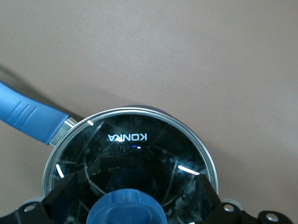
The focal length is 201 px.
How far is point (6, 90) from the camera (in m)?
0.206
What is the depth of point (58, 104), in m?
0.275
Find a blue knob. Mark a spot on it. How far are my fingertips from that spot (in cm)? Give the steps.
Where the fingertips would meet: at (137, 178), depth: about 16.4 cm
Blue knob: at (126, 208), depth: about 14.8 cm
Ahead = object depth - fingertip depth = 14.8 - 16.4 = -1.6 cm
Right of the fingertips: about -0.8 cm
Down from the fingertips: about 1.7 cm
Straight-line distance = sqrt(ahead^2 + right^2 + down^2) = sqrt((-1.6)^2 + (-0.8)^2 + 1.7^2) = 2.5 cm
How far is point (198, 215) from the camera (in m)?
0.196
